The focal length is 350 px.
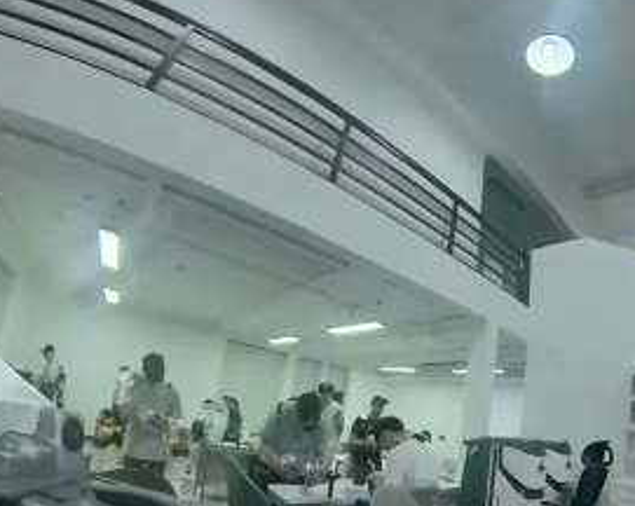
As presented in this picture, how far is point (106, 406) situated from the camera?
624.2 cm

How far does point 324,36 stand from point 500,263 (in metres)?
3.818

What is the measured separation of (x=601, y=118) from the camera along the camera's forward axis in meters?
5.077

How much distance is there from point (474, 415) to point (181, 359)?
19.184ft

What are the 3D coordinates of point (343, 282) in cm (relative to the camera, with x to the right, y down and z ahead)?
(30.6, 34.8, 434.1)

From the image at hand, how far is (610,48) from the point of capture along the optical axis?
405.7 centimetres

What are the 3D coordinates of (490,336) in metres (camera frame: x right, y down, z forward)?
(2.069, 0.940, 3.824)

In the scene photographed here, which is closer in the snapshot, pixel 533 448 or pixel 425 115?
pixel 533 448

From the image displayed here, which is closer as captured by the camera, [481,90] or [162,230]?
[162,230]

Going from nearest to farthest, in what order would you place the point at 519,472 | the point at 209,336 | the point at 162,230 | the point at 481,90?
the point at 519,472 < the point at 162,230 < the point at 481,90 < the point at 209,336

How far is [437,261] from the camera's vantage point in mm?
3568

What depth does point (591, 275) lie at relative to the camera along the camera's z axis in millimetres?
3870

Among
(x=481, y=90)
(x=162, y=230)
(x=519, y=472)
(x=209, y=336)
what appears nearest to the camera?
(x=519, y=472)

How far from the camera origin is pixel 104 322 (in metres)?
6.579

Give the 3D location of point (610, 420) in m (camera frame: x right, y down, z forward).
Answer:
(3.250, 1.730, 2.775)

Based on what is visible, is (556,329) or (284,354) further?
(284,354)

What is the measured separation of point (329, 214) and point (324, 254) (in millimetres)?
793

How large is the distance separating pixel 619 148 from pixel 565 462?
5972mm

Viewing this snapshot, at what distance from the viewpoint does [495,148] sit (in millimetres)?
5368

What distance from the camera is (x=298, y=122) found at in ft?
11.200

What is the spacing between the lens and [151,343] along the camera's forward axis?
6.877 meters

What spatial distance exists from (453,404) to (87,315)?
816.2 cm

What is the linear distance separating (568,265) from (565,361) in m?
1.443
